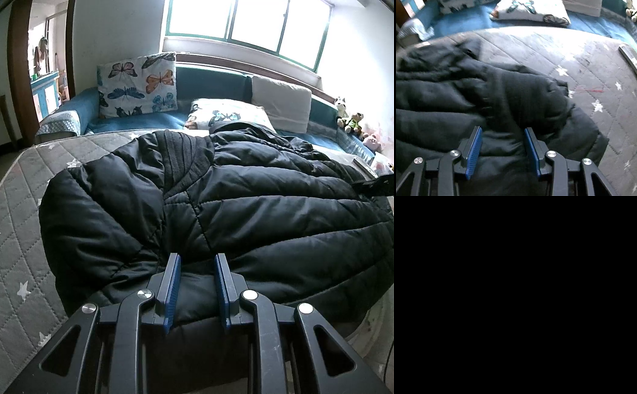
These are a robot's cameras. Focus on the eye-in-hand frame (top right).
* **dist the jacket at (461, 98) to pixel (410, 27):** 1.088 meters.
* **camera-to-pixel (426, 56) distance:** 0.150 meters.
* **camera-to-jacket at (461, 98) distance:** 0.130 meters.
* **3D dist pixel (408, 60) to pixel (548, 119):** 0.226 meters.
